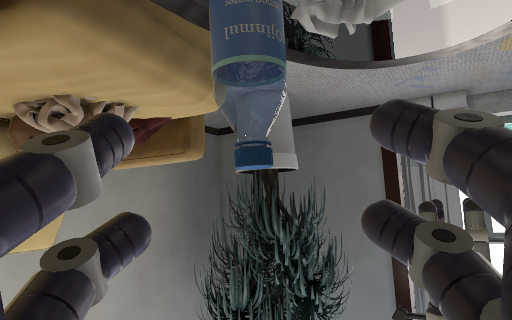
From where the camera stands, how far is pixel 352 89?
8.535 feet

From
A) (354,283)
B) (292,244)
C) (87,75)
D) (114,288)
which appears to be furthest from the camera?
(354,283)

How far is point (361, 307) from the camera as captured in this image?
9.897 feet

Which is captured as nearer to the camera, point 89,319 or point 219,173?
point 89,319

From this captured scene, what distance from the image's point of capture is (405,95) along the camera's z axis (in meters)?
2.828

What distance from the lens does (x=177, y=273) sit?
295.1 centimetres

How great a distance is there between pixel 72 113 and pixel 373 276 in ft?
8.878

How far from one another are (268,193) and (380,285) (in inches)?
50.58

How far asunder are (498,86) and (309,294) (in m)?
2.047

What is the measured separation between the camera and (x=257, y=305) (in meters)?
2.390

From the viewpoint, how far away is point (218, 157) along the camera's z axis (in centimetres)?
364.4

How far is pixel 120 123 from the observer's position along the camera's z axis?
0.179 m

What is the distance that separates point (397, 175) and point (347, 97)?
753 millimetres

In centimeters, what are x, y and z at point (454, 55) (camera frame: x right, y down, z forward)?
(110.8, -58.3, 206.7)

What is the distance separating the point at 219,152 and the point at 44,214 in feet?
11.570

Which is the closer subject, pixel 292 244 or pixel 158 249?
pixel 292 244

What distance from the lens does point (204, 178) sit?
11.165 ft

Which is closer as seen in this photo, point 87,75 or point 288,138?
point 87,75

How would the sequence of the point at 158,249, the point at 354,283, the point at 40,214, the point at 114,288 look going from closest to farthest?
the point at 40,214 → the point at 114,288 → the point at 158,249 → the point at 354,283

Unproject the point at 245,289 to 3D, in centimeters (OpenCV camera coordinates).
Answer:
(-6.6, 80.9, 231.2)

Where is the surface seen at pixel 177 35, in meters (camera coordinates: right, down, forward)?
(-0.203, -0.322, 0.958)

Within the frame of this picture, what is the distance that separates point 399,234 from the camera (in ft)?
0.617

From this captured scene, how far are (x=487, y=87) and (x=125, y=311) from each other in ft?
9.891
